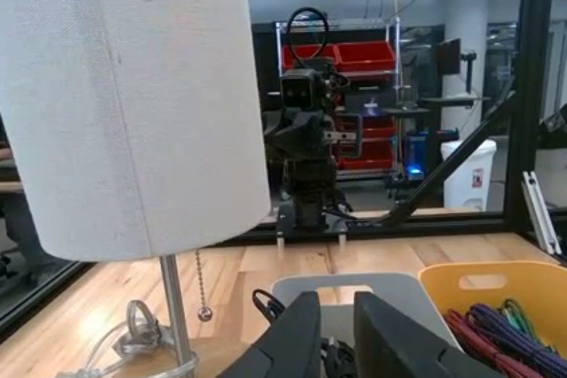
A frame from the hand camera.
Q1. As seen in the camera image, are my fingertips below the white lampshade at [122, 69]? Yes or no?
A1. Yes.

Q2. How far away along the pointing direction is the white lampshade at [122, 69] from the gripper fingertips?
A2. The fingertips would draw even with the white lampshade at [122, 69] after a forward move of 134 millimetres.

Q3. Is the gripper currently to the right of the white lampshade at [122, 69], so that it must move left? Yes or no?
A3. Yes

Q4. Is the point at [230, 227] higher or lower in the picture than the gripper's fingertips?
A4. The point at [230, 227] is higher in the picture.

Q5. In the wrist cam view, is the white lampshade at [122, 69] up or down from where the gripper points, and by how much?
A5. The gripper-frame vertical offset from the gripper line to the white lampshade at [122, 69] comes out to 62 millimetres up.

